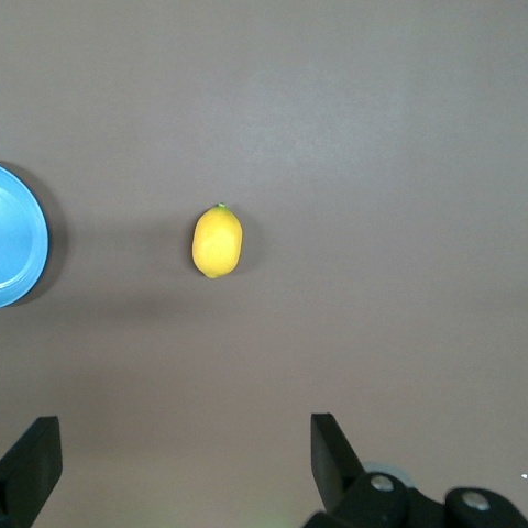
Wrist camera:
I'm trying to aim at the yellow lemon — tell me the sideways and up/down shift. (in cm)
Pointing the fingers straight at the yellow lemon calls for a shift of 1.8 centimeters to the right and 6.1 centimeters up.
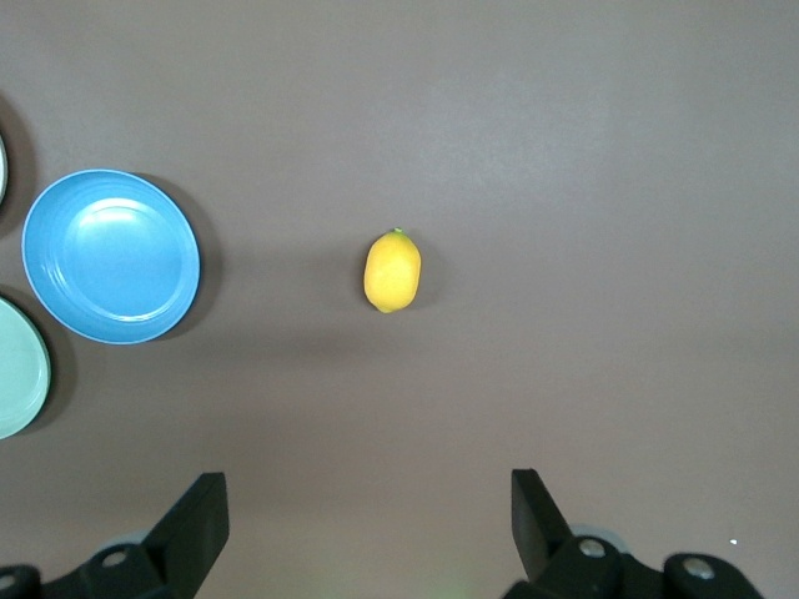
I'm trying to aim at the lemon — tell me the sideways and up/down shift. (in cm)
Pointing the fingers straight at the lemon calls for a shift of 0.4 centimeters to the right and 5.1 centimeters up.
